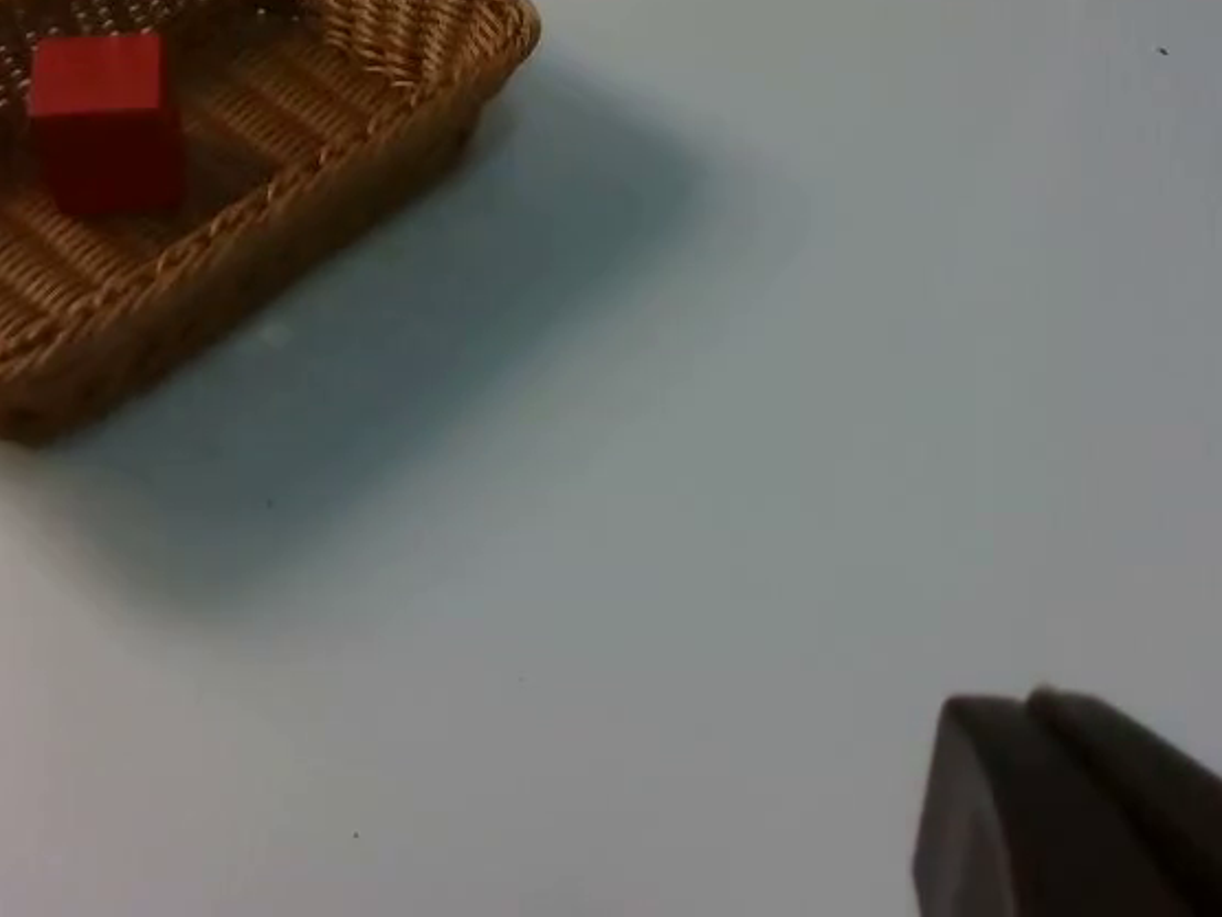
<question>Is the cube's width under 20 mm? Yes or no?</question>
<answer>No</answer>
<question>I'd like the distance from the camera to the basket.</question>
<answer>483 mm</answer>
